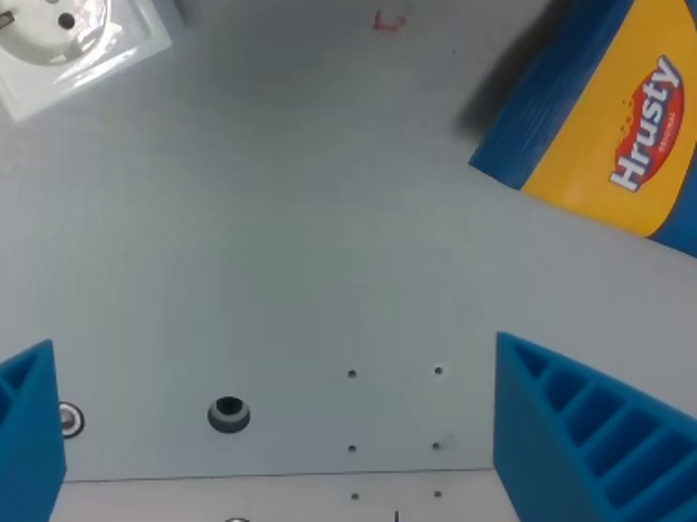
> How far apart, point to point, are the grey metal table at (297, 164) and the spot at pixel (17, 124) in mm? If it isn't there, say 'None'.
around 125 mm
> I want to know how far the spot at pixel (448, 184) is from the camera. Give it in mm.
around 502 mm
